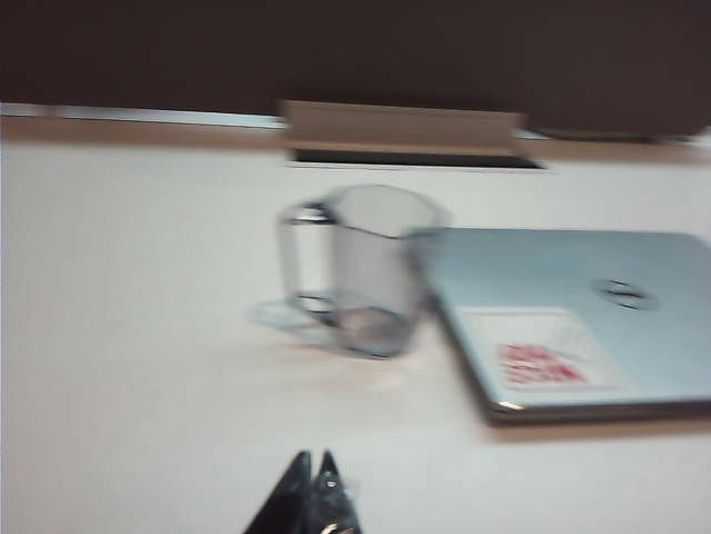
Distance between pixel x=303, y=363 and pixel x=487, y=115 please
(Unit: mm)

570

Locate a laptop and estimate the distance from the camera (mm). It may not be in the frame, in which case answer none.

x=578, y=317, 390 millimetres

Which is the far one, pixel x=362, y=243 or pixel x=280, y=286?

pixel x=280, y=286

how far the cup seen at x=361, y=273 from pixel x=103, y=116
(Unit: mm)
It may not be in the frame, in which case answer none.

575

